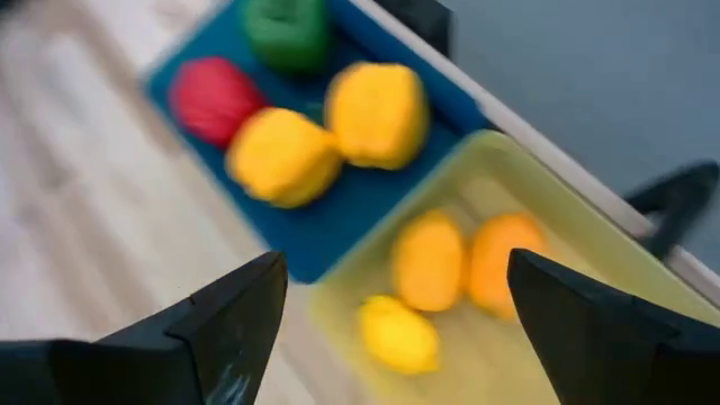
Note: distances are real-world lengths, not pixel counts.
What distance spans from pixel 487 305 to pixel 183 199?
0.295 meters

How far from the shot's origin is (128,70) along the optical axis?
408mm

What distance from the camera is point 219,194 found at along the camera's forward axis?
35.2cm

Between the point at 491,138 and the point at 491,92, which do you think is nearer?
the point at 491,138

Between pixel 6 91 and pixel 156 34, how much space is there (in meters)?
0.205

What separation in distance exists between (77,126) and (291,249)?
0.992ft

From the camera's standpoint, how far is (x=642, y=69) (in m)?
0.305

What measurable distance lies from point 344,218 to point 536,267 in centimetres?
23.9

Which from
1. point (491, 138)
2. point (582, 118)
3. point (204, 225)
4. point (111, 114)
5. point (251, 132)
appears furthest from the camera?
point (111, 114)

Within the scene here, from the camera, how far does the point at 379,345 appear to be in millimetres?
255

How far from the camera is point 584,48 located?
1.039 ft

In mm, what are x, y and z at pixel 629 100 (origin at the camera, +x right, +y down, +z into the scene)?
(220, -89, 301)

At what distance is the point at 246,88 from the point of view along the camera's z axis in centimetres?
30.9

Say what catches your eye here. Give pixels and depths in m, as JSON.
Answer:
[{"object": "lemon", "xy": [399, 334], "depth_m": 0.252}]

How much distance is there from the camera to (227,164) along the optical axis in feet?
1.063

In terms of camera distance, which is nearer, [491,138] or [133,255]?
[491,138]

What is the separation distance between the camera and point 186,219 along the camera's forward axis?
35.3cm

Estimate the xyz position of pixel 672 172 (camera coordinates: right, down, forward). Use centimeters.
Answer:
(23.9, -2.7, 28.2)
